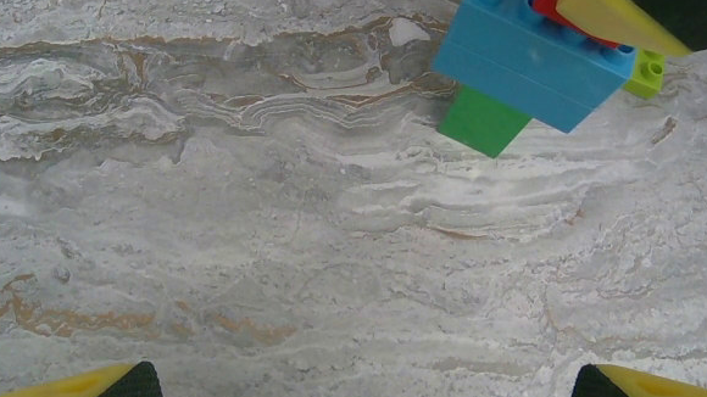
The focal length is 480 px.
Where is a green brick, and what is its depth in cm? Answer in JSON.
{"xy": [478, 122], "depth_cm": 21.6}
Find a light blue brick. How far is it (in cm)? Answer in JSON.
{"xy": [496, 24], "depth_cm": 16.5}
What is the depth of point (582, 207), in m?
0.231
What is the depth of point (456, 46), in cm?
18.0
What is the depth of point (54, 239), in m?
0.189
